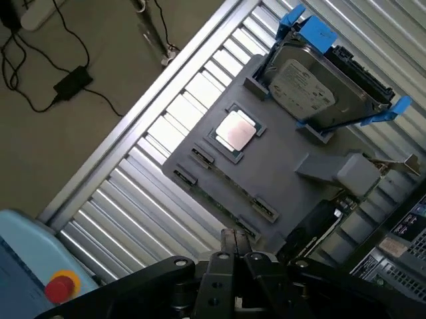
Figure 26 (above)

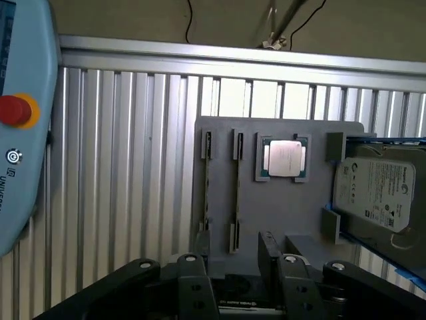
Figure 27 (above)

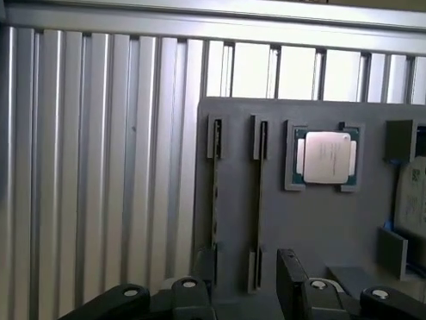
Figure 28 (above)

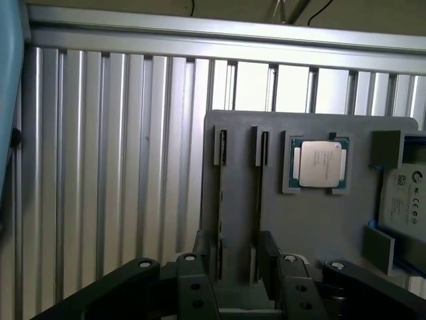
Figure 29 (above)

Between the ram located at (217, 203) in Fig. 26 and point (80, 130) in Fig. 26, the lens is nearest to the ram located at (217, 203) in Fig. 26.
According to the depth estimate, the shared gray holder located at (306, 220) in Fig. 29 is 25.5 cm from the camera.
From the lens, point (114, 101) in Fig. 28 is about 29.0 cm away.
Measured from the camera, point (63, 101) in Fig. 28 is 28.9 cm away.
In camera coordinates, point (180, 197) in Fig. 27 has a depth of 32.7 cm.
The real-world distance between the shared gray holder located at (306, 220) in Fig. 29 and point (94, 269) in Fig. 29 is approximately 21.5 cm.
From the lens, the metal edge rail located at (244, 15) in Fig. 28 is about 28.6 cm away.
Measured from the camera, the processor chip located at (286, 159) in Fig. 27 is 30.6 cm away.
